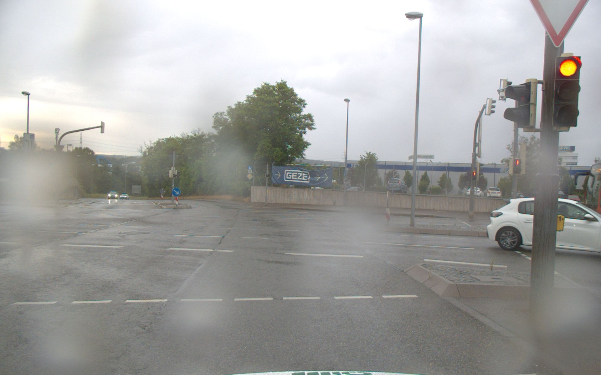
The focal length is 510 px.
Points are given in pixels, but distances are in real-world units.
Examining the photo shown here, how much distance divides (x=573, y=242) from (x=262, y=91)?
1529 inches

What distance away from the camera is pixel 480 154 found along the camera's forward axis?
32366 millimetres

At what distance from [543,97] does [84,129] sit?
40836 millimetres

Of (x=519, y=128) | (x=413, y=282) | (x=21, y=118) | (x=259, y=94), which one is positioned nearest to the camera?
(x=519, y=128)

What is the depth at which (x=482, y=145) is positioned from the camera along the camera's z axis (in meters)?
32.3

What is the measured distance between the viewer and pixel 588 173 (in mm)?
22610

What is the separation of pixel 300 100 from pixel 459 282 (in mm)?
43702

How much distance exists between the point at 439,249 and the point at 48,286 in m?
9.12

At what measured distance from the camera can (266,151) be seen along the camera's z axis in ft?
158

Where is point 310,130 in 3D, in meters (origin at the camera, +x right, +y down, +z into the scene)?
(0.53, -5.19, 50.63)

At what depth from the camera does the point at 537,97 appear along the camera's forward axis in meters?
6.23

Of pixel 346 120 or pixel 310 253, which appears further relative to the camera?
pixel 346 120

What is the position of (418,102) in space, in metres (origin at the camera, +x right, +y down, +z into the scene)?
(4.47, -3.10, 19.89)

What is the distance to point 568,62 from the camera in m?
6.09

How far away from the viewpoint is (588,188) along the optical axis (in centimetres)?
2254

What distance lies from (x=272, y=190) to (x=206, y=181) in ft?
100

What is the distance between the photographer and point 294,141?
50.2 meters

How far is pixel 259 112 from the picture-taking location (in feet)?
152

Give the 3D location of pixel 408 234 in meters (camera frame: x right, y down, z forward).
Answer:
(3.56, 1.64, 17.49)

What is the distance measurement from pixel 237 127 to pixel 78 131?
49.7ft

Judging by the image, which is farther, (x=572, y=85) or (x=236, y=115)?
(x=236, y=115)

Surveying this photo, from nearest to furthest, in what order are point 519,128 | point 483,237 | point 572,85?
point 572,85 < point 519,128 < point 483,237

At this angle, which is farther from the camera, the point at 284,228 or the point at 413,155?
the point at 413,155
